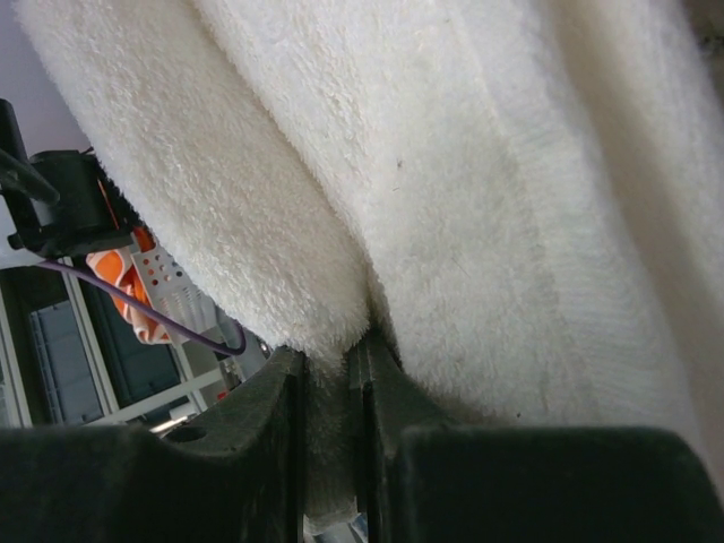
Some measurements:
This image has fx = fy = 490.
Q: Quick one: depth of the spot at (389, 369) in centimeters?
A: about 10.4 cm
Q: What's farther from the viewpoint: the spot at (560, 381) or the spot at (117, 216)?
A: the spot at (117, 216)
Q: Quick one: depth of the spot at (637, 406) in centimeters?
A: about 6.6 cm
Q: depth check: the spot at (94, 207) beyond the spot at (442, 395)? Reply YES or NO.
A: YES
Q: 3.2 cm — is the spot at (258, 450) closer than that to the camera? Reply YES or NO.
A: NO
